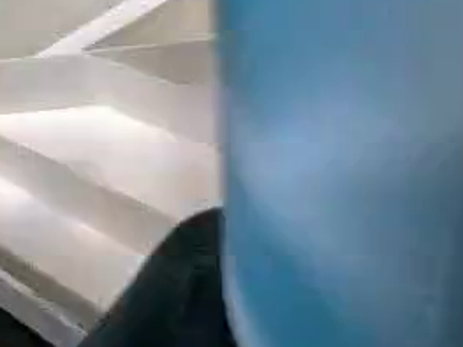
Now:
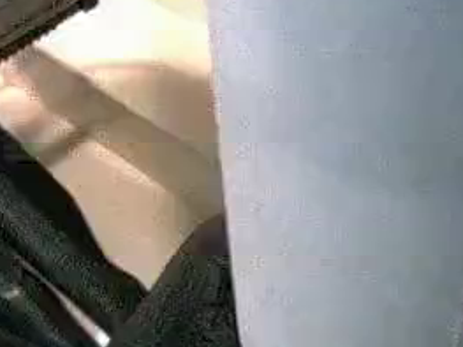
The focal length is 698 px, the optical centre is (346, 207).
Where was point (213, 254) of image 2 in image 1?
on the gripper
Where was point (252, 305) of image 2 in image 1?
on the gripper
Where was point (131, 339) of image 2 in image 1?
on the gripper
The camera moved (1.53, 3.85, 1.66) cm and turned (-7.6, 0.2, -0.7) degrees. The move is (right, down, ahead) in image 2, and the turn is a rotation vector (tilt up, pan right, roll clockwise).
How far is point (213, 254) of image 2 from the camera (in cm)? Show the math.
In image 1: it moves with the camera, so can't triangulate
Depth ≈ 8.4 cm
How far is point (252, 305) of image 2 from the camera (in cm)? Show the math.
In image 1: it moves with the camera, so can't triangulate
Depth ≈ 6.7 cm
